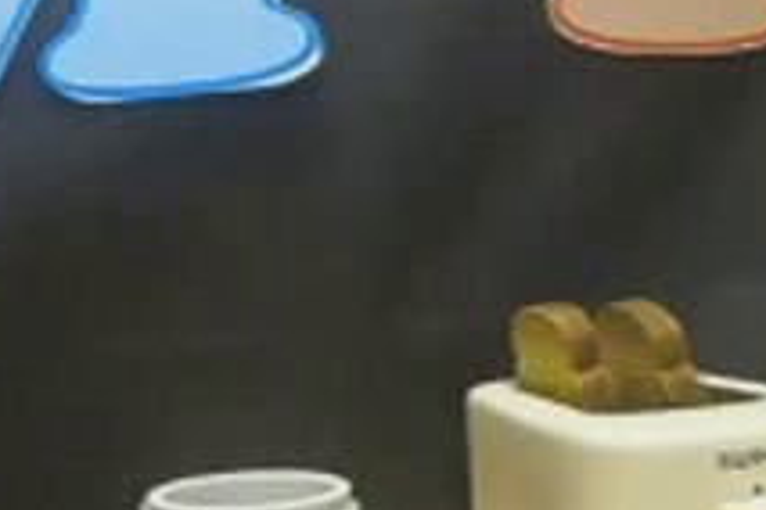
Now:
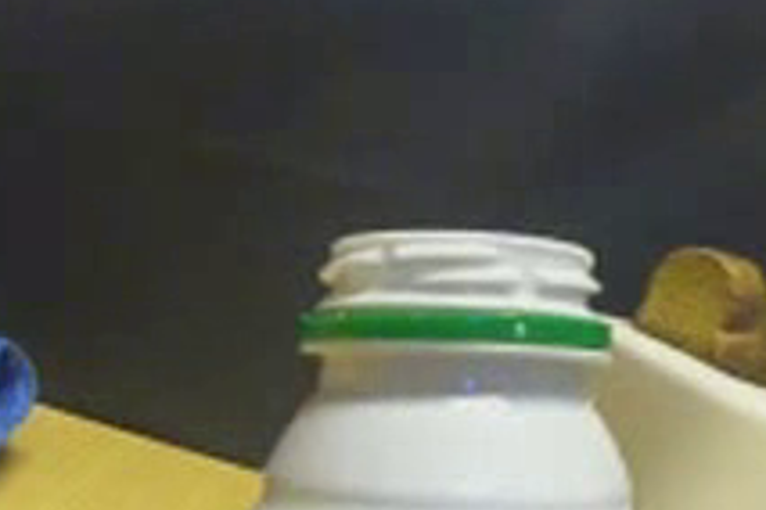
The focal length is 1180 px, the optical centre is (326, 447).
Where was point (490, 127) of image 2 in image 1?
[321, 262]
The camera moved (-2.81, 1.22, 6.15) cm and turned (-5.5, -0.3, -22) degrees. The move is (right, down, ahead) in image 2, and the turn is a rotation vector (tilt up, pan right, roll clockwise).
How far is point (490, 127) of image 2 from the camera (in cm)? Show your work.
Same point in image 1: (321, 262)
Lens distortion: too large to triangulate
Estimated depth ≈ 57.0 cm
